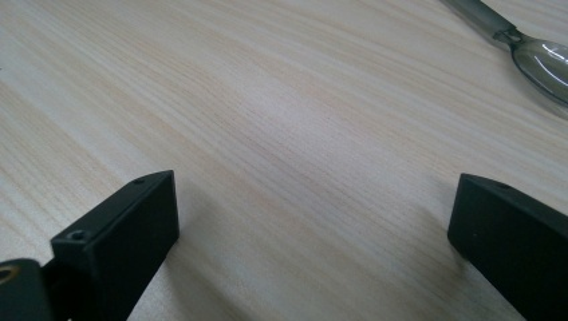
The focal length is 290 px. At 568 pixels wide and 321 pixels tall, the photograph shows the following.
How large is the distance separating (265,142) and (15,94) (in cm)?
11.1

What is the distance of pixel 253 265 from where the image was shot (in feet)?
0.30

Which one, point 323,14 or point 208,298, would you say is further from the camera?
point 323,14

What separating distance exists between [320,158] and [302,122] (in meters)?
0.02

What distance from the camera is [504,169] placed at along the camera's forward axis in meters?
0.11

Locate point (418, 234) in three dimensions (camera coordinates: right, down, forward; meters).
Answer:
(0.046, 0.025, 0.098)

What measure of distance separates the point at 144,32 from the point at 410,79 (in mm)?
129

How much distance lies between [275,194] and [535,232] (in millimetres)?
71

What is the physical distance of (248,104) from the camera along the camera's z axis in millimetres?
122

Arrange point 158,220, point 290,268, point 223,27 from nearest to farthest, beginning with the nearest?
point 158,220, point 290,268, point 223,27

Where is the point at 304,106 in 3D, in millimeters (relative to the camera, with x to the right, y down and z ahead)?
(9, -23, 122)

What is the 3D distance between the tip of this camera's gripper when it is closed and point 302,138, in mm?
15

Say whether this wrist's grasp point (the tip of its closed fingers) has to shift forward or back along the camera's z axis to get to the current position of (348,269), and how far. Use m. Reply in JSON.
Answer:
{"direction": "back", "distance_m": 0.020}

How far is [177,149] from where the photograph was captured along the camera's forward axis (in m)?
0.11

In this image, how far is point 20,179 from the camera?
0.10 m

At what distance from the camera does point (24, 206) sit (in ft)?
0.33

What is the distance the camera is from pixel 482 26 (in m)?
0.14

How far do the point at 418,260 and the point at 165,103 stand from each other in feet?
0.37

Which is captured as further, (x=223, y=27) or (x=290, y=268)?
(x=223, y=27)

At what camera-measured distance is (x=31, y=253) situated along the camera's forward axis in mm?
94

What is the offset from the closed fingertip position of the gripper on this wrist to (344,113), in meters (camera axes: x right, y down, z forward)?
(0.017, -0.026, 0.008)

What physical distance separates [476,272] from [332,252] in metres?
0.05

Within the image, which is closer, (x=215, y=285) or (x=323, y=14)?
(x=215, y=285)

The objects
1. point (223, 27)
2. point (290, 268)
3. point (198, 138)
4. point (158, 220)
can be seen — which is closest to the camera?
point (158, 220)

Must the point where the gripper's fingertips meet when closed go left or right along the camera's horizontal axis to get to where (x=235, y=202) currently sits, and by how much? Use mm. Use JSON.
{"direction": "left", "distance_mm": 26}

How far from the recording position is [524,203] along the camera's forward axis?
0.07 metres

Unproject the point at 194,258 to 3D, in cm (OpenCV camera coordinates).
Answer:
(-2.9, 3.2, 9.4)
